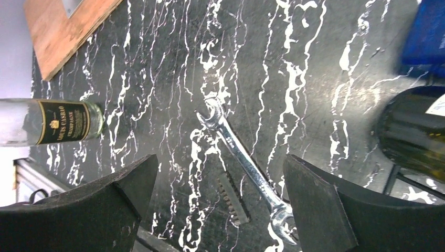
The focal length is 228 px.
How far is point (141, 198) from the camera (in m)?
0.12
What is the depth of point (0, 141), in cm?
34.5
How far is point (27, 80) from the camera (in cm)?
65.9
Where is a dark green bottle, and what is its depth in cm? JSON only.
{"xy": [414, 136], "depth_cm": 17.1}
